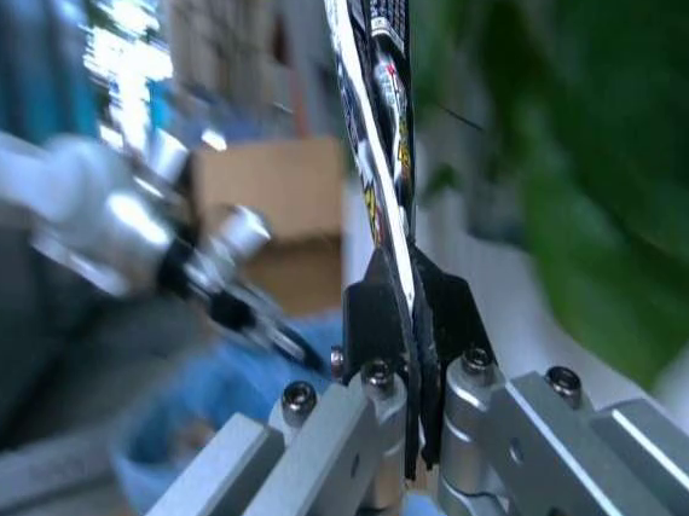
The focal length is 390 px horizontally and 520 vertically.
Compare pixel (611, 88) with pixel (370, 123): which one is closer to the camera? pixel (370, 123)
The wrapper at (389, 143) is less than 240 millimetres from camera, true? yes
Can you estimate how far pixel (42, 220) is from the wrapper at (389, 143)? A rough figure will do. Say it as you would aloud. four hundred sixty-three millimetres
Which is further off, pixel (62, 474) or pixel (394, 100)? pixel (62, 474)
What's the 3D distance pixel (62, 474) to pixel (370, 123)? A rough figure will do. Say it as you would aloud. one thousand twelve millimetres
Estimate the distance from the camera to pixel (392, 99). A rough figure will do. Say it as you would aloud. one hundred thirty-one millimetres
